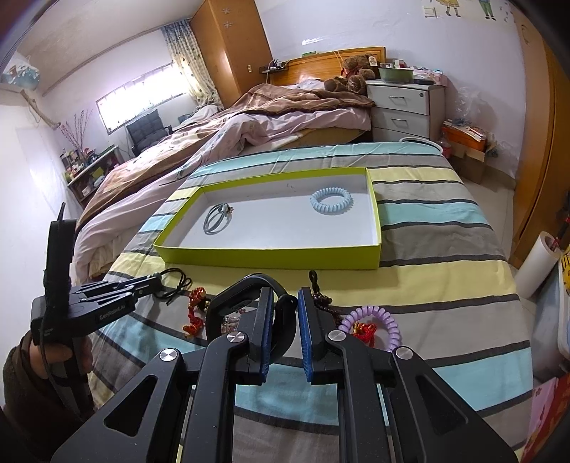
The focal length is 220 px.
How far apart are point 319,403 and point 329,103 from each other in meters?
1.29

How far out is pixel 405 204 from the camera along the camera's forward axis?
25.2 cm

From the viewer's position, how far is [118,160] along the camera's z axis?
1.91m

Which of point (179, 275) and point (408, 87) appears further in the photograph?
point (408, 87)

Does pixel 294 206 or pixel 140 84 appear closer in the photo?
pixel 294 206

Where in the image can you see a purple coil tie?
(374, 321)

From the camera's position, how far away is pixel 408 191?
0.27 m

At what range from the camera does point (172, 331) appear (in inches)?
7.79

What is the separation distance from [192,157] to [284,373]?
0.84 m

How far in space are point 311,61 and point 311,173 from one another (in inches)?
79.47

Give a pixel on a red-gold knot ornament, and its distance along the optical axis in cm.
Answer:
(197,294), 20.1 cm

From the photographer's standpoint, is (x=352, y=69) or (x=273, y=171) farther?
(x=352, y=69)

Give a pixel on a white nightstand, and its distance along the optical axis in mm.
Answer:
[406,107], 899 mm

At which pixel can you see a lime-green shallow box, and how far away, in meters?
(271,258), 0.215 meters

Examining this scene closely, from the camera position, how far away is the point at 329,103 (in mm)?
1043

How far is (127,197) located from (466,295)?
3.222ft

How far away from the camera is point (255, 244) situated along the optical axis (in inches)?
10.40

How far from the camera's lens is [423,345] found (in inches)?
5.23

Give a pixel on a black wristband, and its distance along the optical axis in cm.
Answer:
[246,296], 13.4 cm

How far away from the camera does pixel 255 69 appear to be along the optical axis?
1936 millimetres

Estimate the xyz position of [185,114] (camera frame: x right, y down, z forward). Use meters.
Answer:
(-1.326, -1.685, 2.411)

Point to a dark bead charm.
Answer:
(321, 299)

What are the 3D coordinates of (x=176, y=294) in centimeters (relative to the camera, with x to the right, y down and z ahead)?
(-12.9, 6.6, 23.6)
